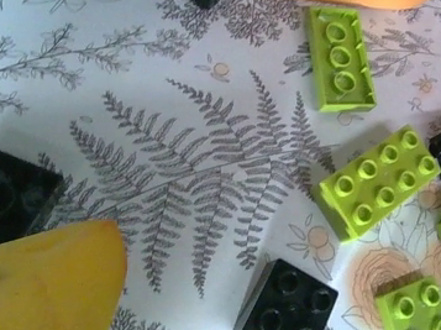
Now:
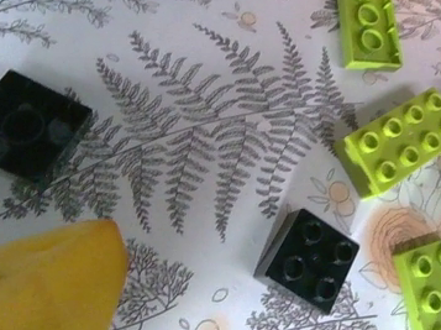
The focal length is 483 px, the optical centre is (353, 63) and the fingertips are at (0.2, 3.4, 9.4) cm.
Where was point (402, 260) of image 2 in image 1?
[383, 302]
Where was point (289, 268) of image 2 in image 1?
[266, 322]
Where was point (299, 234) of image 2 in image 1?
[275, 286]
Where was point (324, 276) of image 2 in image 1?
[302, 327]
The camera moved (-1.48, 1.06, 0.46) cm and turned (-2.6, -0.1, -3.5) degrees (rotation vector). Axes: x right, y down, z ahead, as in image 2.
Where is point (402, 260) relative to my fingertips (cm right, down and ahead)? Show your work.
Match in image 1: (383, 302)
Lens distortion: small
With the camera's turn undone = (383, 302) rotated by (2.6, 0.1, 3.5) degrees = (370, 277)
Shift in x = 370 - 402 = -32 px
Pixels from centre = 370 - 353 = 17 px
Depth = (focal length * move right - pixels from centre * move ahead) / shift = (483 * (-1.48) - 17 * 0.46) / (-32) = (-714.84 - 7.82) / (-32) = -722.66 / (-32) = 22.6 cm
Right of the camera = (x - centre x) * depth / focal length = (402 - 353) * 22.6 / 483 = 2.3 cm
Down from the camera = (y - centre y) * depth / focal length = (260 - 63) * 22.6 / 483 = 9.2 cm
Offset = (right, down, depth) - fingertips = (2.3, 9.2, 22.6) - (0.2, 3.4, 9.4) = (2.1, 5.8, 13.2) cm
Would closing now pinch that exact spot? no
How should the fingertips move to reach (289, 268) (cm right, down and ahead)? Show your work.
Match in image 1: (266, 322)
Lens distortion: small
With the camera's turn undone = (266, 322) rotated by (2.6, 0.1, 3.5) degrees = (254, 289)
Shift in x = 254 - 289 = -35 px
Pixels from centre = 254 - 353 = -99 px
Depth = (focal length * move right - pixels from centre * move ahead) / shift = (483 * (-1.48) - (-99) * 0.46) / (-35) = (-714.84 - (-45.54)) / (-35) = -669.3 / (-35) = 19.1 cm
Right of the camera = (x - centre x) * depth / focal length = (289 - 353) * 19.1 / 483 = -2.5 cm
Down from the camera = (y - centre y) * depth / focal length = (268 - 63) * 19.1 / 483 = 8.1 cm
Offset = (right, down, depth) - fingertips = (-2.5, 8.1, 19.1) - (0.2, 3.4, 9.4) = (-2.7, 4.7, 9.7) cm
Would closing now pinch that exact spot? no
